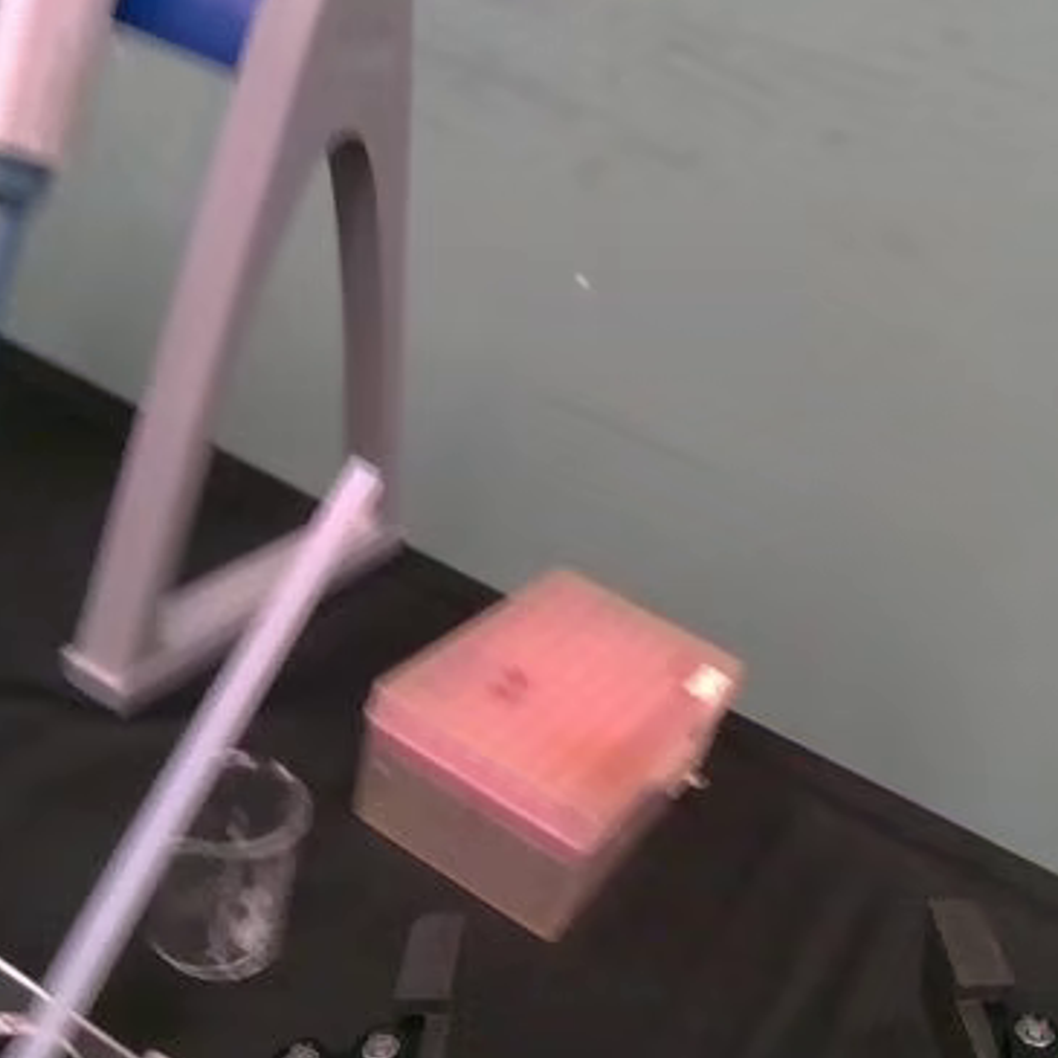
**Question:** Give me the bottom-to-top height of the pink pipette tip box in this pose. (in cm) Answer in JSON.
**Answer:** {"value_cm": 5.3}

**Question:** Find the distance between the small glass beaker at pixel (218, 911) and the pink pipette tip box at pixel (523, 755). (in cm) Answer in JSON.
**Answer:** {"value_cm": 9.4}

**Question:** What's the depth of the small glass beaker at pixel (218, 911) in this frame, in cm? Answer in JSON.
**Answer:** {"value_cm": 29.7}

